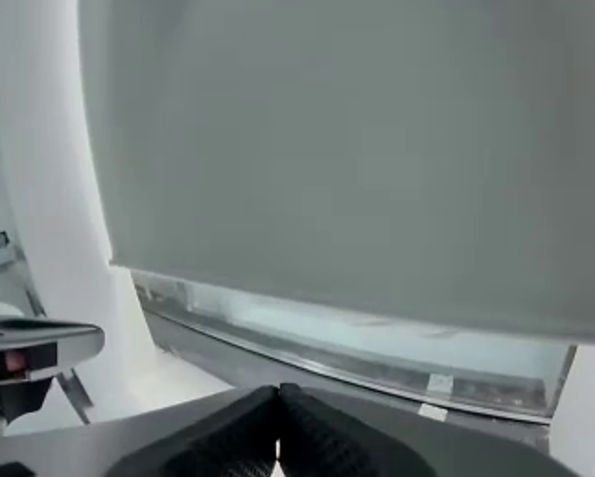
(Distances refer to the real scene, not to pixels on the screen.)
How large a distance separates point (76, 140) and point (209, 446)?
2.249ft

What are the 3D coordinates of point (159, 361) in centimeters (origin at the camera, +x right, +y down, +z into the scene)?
(-37.6, 34.1, 67.2)

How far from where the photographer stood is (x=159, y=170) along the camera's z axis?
1.149 ft

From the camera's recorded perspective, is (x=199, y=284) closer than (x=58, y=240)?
Yes

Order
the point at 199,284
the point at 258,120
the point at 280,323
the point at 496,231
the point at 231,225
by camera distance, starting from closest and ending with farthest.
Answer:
the point at 496,231
the point at 258,120
the point at 231,225
the point at 199,284
the point at 280,323

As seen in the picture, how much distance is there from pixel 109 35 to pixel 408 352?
0.823 metres

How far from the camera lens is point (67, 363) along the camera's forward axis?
16.5cm

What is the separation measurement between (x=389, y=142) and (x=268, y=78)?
0.384 feet

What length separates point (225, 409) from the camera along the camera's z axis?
83 millimetres

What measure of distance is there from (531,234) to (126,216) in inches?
21.98

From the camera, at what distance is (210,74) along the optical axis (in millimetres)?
249

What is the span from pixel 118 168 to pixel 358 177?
436 mm

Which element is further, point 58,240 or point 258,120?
point 58,240

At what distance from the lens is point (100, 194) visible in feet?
1.728

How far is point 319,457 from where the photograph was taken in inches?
3.04

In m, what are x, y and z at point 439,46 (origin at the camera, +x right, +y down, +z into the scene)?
(0.088, -0.116, 0.143)

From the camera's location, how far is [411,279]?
197 mm

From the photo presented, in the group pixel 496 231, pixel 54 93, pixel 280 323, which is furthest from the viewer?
pixel 280 323

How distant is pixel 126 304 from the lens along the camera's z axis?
0.602 metres

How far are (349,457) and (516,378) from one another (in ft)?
1.780

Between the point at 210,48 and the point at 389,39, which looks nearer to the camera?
the point at 389,39

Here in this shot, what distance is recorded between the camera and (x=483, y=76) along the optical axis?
0.135 metres

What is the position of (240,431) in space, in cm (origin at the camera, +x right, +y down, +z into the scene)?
(-1.8, 6.4, 7.9)
